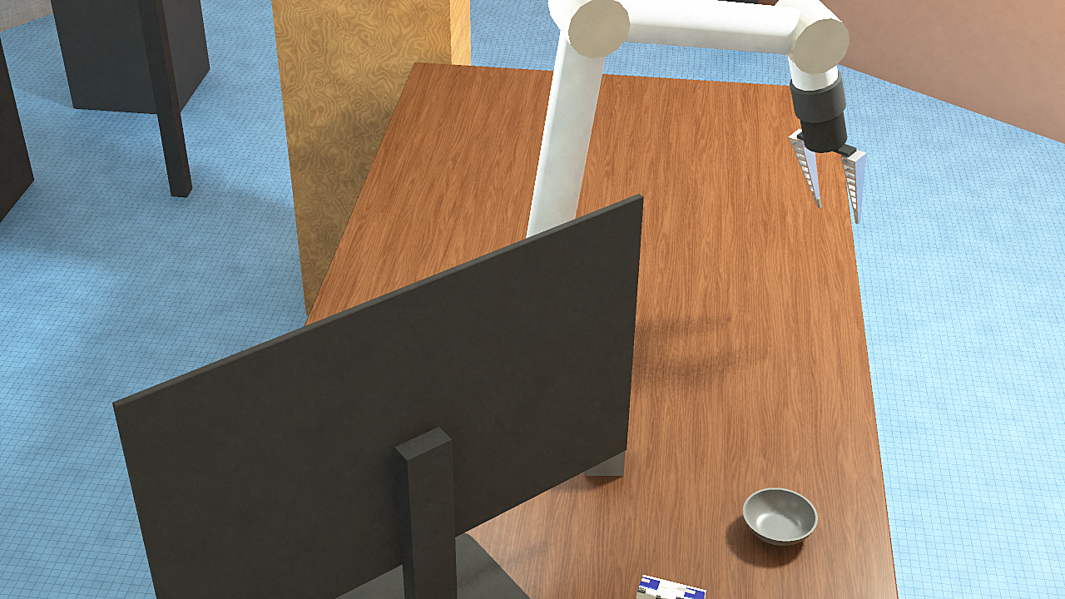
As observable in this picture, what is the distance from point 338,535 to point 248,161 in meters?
2.504

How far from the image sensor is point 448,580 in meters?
1.552

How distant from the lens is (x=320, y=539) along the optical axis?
142.7 cm

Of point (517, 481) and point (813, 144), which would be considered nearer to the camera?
point (517, 481)

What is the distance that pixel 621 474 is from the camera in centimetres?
179.2

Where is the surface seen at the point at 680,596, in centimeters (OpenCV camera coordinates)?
(16.5, 33.0, 152.6)

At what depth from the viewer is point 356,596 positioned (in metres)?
1.611

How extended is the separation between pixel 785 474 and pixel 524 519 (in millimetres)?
352

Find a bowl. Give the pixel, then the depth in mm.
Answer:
(780, 516), 1732 mm

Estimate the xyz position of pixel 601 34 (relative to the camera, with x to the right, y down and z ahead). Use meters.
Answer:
(0.084, -0.320, 1.652)

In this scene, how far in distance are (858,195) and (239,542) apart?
1001mm

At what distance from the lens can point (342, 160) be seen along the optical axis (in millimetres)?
2955

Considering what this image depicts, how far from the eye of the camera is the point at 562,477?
1.632 metres

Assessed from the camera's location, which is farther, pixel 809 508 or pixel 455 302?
pixel 809 508

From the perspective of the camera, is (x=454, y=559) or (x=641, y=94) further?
(x=641, y=94)

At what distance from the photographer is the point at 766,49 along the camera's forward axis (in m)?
1.759

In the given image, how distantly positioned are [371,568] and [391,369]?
26.5 centimetres

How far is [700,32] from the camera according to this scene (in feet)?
5.600
